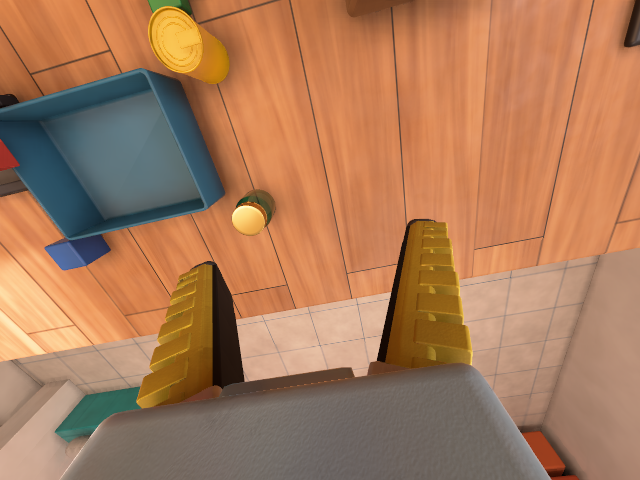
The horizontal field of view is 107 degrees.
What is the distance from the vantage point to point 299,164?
0.405 meters

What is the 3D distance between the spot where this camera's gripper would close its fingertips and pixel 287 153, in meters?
0.305

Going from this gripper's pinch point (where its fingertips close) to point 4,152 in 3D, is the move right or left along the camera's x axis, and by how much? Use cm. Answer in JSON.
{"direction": "left", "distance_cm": 40.7}

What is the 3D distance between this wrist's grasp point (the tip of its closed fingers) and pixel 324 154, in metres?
0.302

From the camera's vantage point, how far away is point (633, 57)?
13.50 inches

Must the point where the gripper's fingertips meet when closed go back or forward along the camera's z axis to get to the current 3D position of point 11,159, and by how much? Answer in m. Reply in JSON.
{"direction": "forward", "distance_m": 0.177}

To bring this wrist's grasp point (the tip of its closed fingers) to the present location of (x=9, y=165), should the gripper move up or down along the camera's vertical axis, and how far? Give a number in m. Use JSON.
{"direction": "up", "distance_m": 0.111}

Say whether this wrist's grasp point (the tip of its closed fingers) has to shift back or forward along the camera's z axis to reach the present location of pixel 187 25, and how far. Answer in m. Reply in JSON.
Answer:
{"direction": "forward", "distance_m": 0.118}

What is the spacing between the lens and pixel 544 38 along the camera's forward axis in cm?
33.3

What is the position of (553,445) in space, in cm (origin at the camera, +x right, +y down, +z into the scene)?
(232.3, 204.4, 237.7)

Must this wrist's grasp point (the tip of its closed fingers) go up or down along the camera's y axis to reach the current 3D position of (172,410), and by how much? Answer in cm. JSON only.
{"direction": "down", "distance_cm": 2.2}

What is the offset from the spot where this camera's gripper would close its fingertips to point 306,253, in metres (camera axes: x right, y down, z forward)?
(-0.023, 0.014, 0.342)

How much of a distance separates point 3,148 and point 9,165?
0.072ft

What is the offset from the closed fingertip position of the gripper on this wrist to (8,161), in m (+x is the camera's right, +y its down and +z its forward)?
(-0.404, -0.116, 0.173)

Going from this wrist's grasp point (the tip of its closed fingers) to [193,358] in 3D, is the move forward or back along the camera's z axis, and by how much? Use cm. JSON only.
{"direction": "back", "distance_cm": 6.5}

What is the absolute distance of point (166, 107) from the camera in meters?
0.303

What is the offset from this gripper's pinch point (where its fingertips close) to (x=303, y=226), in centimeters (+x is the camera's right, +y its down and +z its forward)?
(-2.7, -3.9, 31.6)

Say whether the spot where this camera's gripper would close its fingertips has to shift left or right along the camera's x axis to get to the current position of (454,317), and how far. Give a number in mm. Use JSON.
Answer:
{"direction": "right", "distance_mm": 42}
